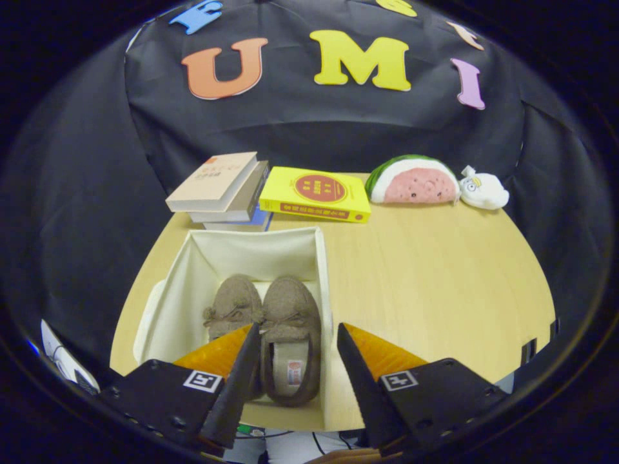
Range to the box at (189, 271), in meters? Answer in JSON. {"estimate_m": 0.251}
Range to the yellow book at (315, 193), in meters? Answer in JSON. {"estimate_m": 0.504}
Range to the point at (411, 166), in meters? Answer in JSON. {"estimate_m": 0.492}
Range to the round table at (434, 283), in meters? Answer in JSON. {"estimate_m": 0.358}
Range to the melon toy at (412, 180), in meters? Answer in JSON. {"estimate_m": 0.495}
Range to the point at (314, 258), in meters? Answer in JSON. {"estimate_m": 0.285}
